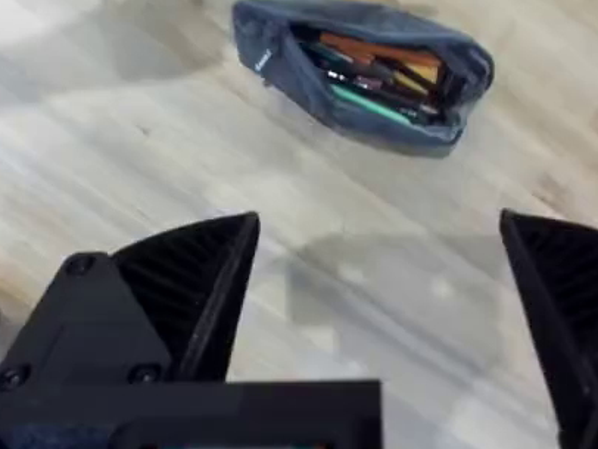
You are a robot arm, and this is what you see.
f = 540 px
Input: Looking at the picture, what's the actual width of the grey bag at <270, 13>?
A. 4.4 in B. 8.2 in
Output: A
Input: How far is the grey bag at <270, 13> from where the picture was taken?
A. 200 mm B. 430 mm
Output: B
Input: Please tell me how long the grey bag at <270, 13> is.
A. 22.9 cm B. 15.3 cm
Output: A
